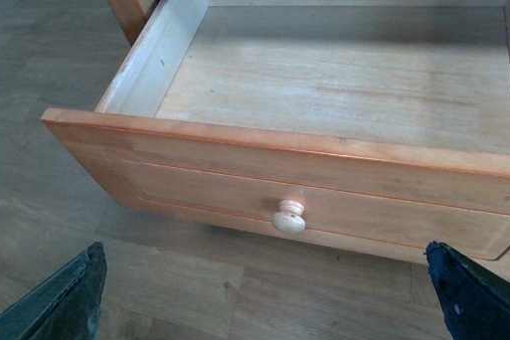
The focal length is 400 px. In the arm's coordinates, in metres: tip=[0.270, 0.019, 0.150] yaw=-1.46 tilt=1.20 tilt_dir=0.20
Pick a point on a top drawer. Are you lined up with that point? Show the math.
Top drawer: pixel (209, 144)
Going straight down, the gripper lands: below the picture
Gap right in the picture ≈ -0.042 m
Gap up in the picture ≈ 0.120 m
Picture right, in the arm's axes = (cos(yaw), sin(yaw)) = (cos(-1.46), sin(-1.46)) = (0.111, -0.994)
Picture up, in the arm's axes = (-sin(yaw), cos(yaw)) = (0.994, 0.111)
Move = gap right × picture right + gap up × picture up = -0.042 × (0.111, -0.994) + 0.120 × (0.994, 0.111) = (0.115, 0.055) m
New position = tip + move = (0.270, 0.019) + (0.115, 0.055) = (0.385, 0.074) m
Distance to move = √(0.115² + 0.055²) = 0.127 m
Lined up (within 0.02 m)? 0.127 ≥ 0.02, so no
